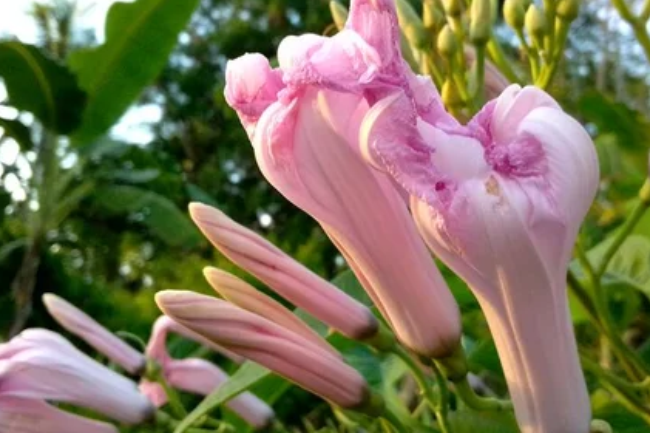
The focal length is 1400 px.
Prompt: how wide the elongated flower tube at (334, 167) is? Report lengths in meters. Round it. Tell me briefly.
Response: For the elongated flower tube at (334, 167), the width is 0.03 meters.

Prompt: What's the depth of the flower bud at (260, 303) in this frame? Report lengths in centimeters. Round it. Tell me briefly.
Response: The camera is separated from the flower bud at (260, 303) by 27 centimeters.

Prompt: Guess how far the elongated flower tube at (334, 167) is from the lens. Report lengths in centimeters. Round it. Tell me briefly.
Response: In camera coordinates, the elongated flower tube at (334, 167) has a depth of 23 centimeters.

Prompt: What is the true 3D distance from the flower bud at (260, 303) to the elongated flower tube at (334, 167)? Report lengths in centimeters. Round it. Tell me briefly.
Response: From the flower bud at (260, 303) to the elongated flower tube at (334, 167) it is 5 centimeters.

